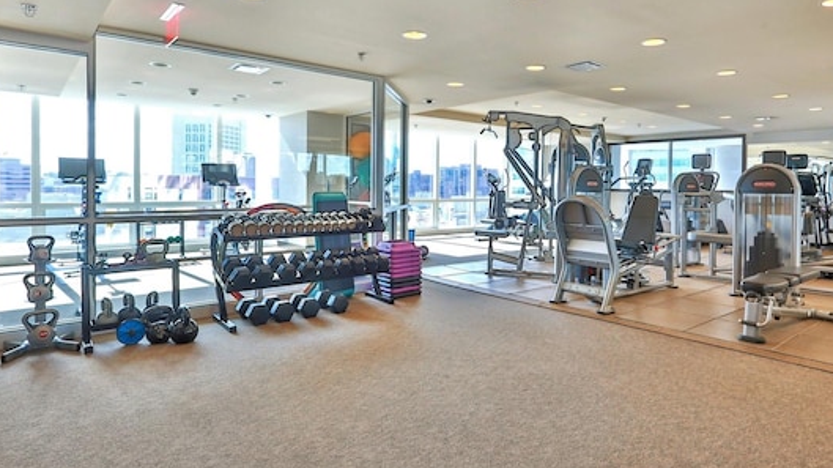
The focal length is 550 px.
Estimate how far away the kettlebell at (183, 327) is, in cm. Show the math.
Opposite edges: (183, 306), (183, 344)
Actual span ≈ 27.7 cm
Span in pixels = 344 - 306 = 38 px
Distance from the camera = focal length * actual span / span in pixels = 550 * 27.7 / 38 = 400.9 cm
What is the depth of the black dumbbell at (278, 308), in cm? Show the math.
Opposite edges: (268, 310), (295, 310)
Actual span ≈ 23.1 cm
Span in pixels = 295 - 268 = 27 px
Distance from the camera = focal length * actual span / span in pixels = 550 * 23.1 / 27 = 470.6 cm
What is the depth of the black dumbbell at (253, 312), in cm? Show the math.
Opposite edges: (236, 311), (269, 311)
Actual span ≈ 27.1 cm
Span in pixels = 269 - 236 = 33 px
Distance from the camera = focal length * actual span / span in pixels = 550 * 27.1 / 33 = 451.7 cm
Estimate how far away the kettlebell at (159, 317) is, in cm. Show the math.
Opposite edges: (157, 292), (150, 343)
Actual span ≈ 38.7 cm
Span in pixels = sqrt((157 - 150)^2 + (343 - 292)^2) = 51 px
Distance from the camera = focal length * actual span / span in pixels = 550 * 38.7 / 51 = 417.4 cm
